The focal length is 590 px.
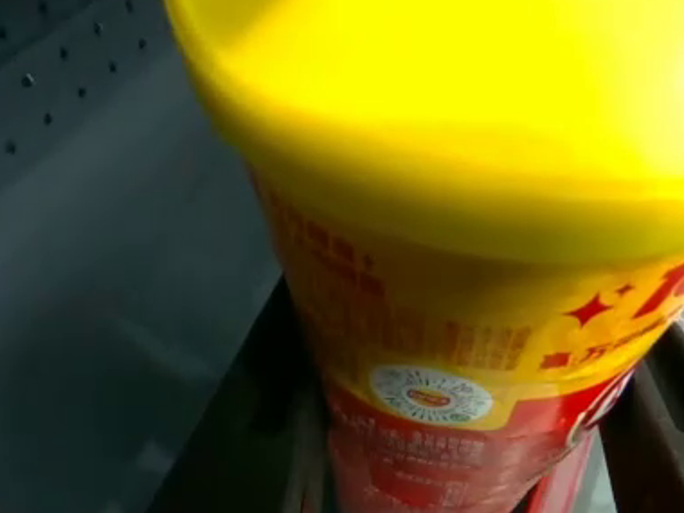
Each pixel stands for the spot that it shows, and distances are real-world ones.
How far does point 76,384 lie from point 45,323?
36 mm

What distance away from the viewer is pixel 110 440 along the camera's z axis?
246 millimetres

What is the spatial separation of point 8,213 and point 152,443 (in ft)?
0.499

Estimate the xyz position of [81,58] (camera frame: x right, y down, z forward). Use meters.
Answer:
(-0.141, -0.108, 0.345)

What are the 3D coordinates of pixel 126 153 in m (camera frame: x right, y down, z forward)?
(-0.117, -0.056, 0.344)

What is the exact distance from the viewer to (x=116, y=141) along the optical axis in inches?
13.78

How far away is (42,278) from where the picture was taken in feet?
0.967

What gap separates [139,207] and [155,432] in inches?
4.88

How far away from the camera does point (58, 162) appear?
13.41 inches

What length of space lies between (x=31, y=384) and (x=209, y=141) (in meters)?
0.157

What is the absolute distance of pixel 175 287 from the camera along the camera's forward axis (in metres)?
0.289

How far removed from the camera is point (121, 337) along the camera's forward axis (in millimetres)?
274

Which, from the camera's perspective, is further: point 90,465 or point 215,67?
point 90,465

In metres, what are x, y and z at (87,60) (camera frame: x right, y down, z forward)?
(-0.139, -0.108, 0.348)

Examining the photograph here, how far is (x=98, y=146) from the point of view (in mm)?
348

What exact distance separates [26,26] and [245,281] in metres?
0.165

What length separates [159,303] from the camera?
0.931 ft

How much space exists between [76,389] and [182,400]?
46 mm

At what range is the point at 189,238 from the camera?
30.7 centimetres
